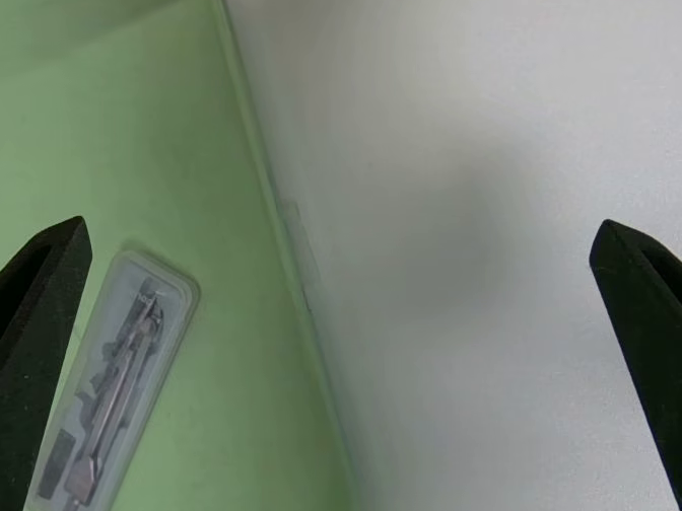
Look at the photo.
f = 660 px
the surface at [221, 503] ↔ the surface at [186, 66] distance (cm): 17.2
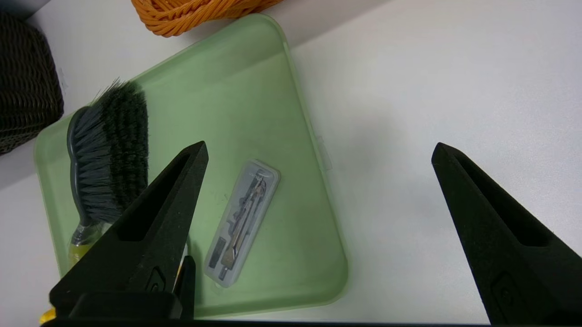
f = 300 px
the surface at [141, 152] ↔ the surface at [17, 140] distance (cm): 20.3
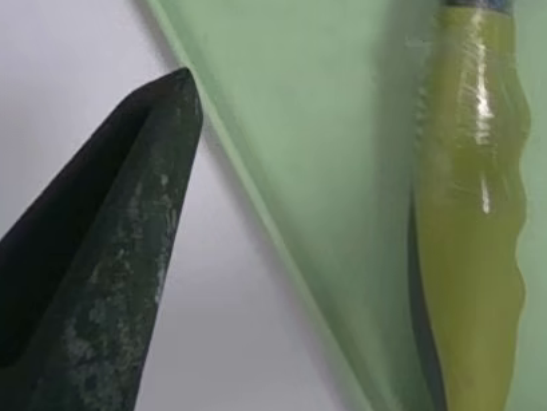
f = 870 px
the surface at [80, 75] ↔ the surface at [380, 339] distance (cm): 11.0
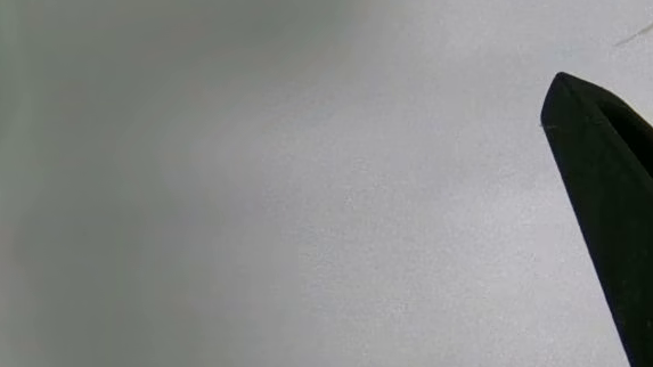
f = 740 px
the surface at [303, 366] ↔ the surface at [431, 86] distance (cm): 10.4
